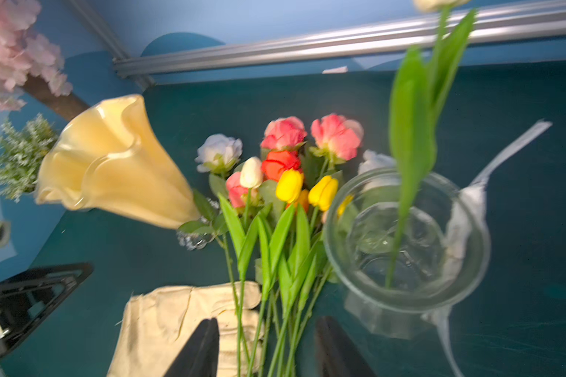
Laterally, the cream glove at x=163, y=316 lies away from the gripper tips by 0.156 m left.
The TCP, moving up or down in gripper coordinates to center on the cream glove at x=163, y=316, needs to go 0.246 m down.
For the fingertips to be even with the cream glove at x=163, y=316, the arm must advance 0.206 m.
